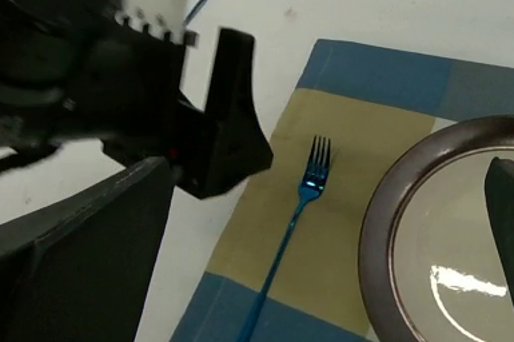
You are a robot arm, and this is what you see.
Where does the blue fork at (313, 182) sit laterally compared with the fingertips? Use a full sentence. Relative to the jaws, the side-to-side position of the blue fork at (313, 182) is 0.5 inches left.
Along the approach axis only, how far from the fingertips to the blue fork at (313, 182)? Use a full sentence. Along the tool axis, the blue fork at (313, 182) sits beyond the tool tip by 6.6 inches.
